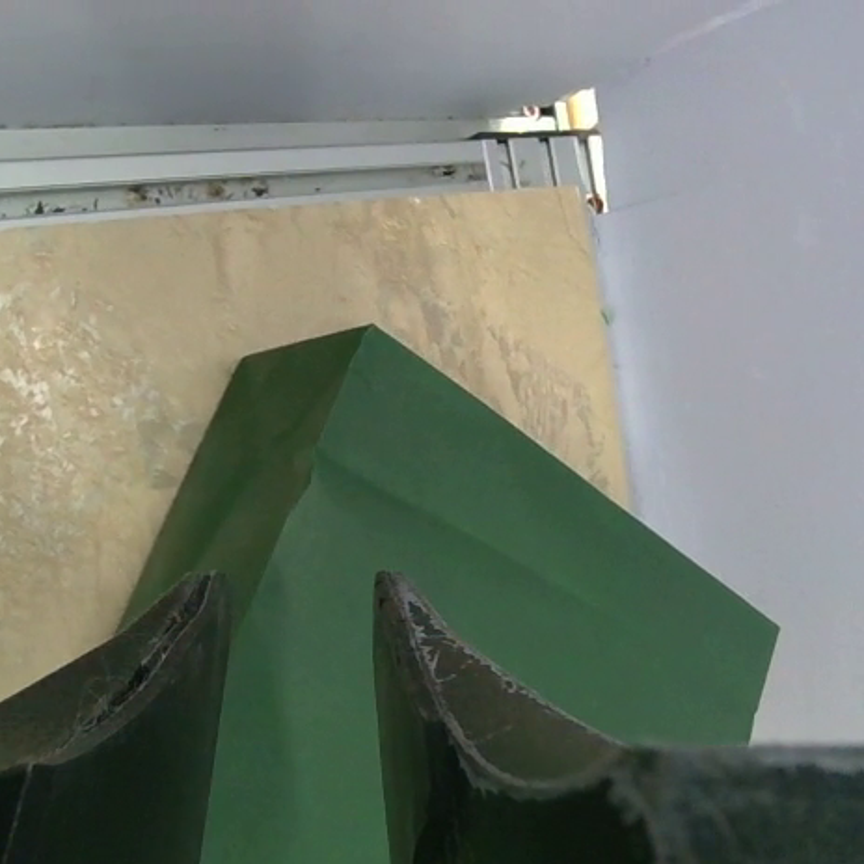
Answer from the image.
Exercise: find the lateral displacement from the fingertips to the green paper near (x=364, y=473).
1.4 cm to the right
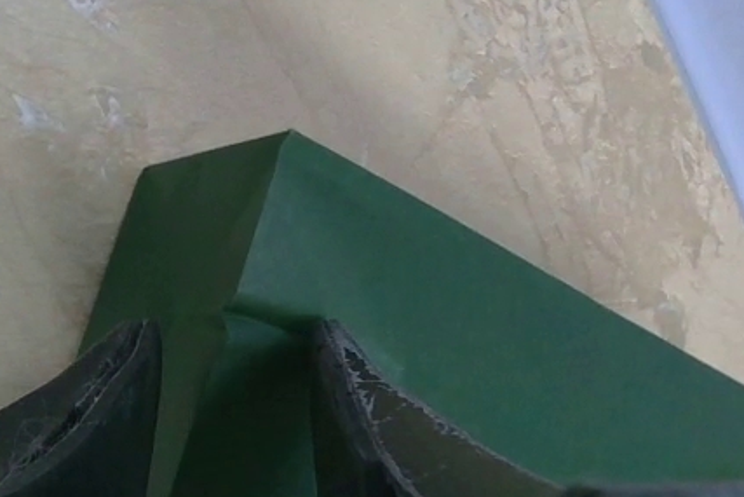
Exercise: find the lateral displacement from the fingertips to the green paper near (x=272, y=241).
0.8 cm to the right
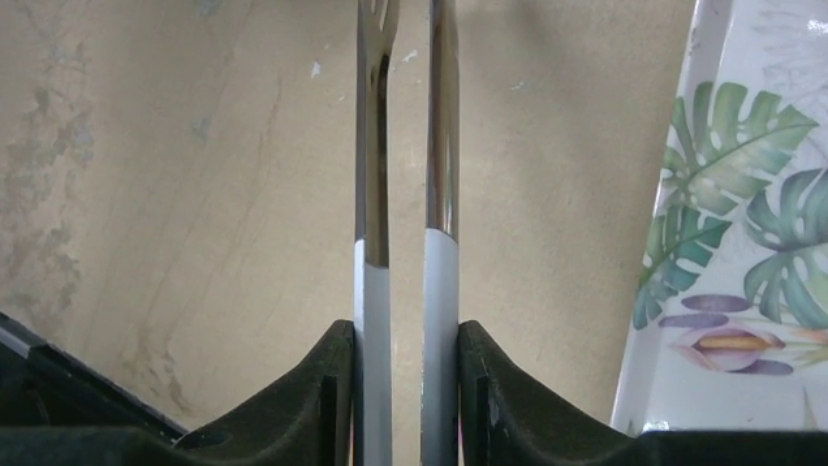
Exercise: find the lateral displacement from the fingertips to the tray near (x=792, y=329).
13.6 cm to the right
